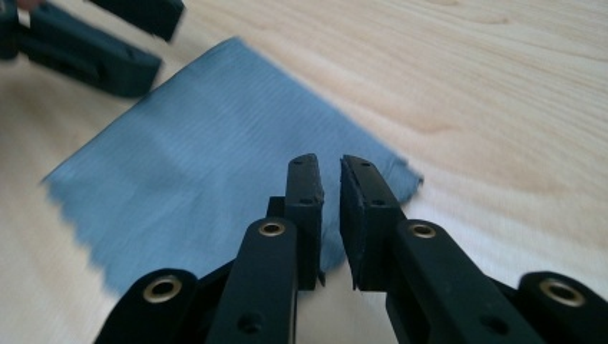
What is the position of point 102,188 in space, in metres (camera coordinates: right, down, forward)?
(-0.096, 0.008, 0.147)

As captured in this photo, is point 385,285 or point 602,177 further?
point 602,177

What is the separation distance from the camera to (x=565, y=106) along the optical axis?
0.154 meters

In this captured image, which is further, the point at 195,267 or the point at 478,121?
the point at 478,121

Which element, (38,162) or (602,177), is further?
(38,162)

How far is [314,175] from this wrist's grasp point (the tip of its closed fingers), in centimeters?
2.6

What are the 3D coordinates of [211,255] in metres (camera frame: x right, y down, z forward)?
(-0.033, 0.030, 0.112)

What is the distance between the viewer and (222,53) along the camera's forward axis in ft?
0.600

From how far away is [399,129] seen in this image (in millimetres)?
154

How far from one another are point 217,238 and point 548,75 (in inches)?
7.40

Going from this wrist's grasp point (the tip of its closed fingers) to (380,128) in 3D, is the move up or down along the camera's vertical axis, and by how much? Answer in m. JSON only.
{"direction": "up", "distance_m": 0.028}

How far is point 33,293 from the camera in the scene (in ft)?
0.412

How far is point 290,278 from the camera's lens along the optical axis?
55mm

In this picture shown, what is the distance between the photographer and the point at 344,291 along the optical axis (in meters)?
0.117

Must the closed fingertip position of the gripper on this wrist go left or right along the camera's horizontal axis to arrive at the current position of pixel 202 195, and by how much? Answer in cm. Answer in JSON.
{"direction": "left", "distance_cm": 5.4}

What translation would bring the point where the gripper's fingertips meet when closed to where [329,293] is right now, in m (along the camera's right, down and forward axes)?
(0.001, 0.039, 0.005)

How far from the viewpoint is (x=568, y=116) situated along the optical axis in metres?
0.151

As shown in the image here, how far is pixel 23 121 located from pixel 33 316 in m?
0.117

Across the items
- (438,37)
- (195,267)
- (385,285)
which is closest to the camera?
(385,285)

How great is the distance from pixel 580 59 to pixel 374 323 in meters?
0.182

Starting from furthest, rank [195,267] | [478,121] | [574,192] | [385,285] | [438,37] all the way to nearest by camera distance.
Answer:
1. [438,37]
2. [478,121]
3. [574,192]
4. [195,267]
5. [385,285]

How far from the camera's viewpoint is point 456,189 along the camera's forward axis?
135 millimetres

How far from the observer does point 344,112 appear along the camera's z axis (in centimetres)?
16.3

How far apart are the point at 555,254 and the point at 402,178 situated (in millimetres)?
63

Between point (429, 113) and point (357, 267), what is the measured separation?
10.9 centimetres

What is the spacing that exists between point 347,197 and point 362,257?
0.059 feet

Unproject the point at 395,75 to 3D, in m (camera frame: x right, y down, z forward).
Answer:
(0.051, -0.054, 0.175)
